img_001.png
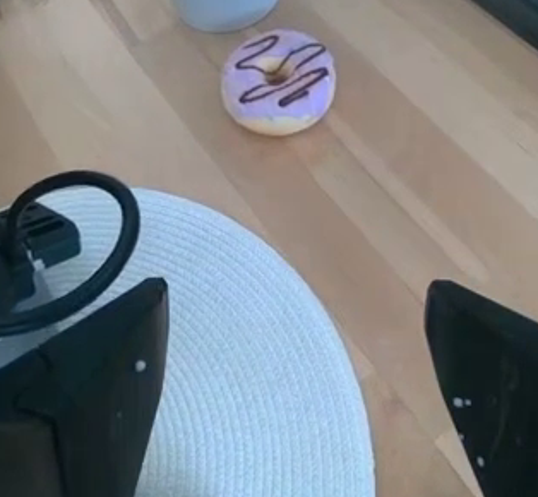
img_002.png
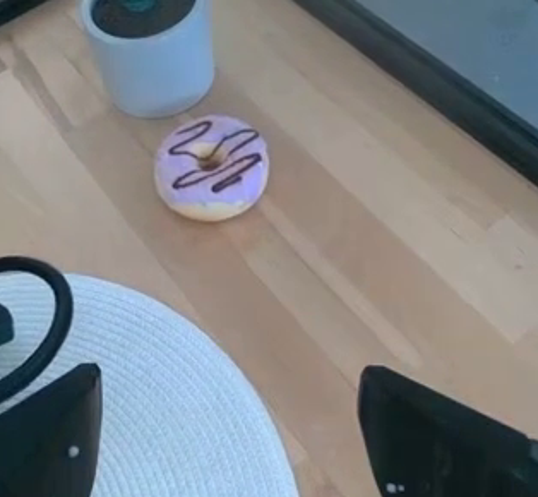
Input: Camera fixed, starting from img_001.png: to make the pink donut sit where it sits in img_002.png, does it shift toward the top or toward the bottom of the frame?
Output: Toward the bottom.
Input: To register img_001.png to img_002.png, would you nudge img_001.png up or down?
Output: Down.
